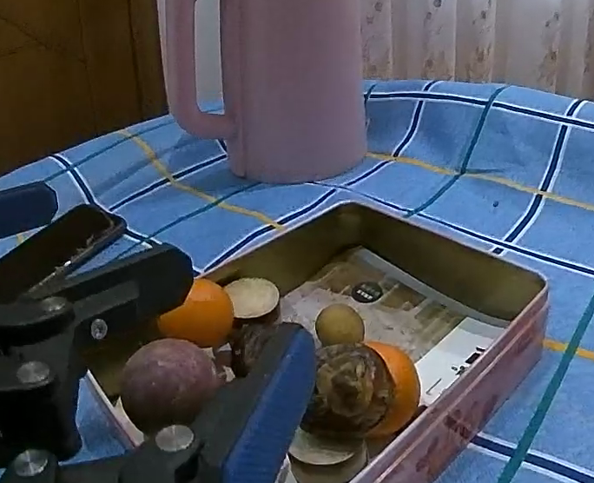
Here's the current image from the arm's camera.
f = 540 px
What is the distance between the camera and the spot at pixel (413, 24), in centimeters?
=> Roughly 106.0 centimeters from the viewpoint.
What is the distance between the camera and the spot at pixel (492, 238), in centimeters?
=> Roughly 36.4 centimeters from the viewpoint.
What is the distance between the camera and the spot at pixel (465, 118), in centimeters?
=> Roughly 47.2 centimeters from the viewpoint.
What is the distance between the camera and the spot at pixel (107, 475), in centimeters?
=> Roughly 8.2 centimeters from the viewpoint.
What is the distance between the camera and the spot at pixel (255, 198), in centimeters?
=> Roughly 46.2 centimeters from the viewpoint.
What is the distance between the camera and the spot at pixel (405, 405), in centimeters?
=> Roughly 22.3 centimeters from the viewpoint.
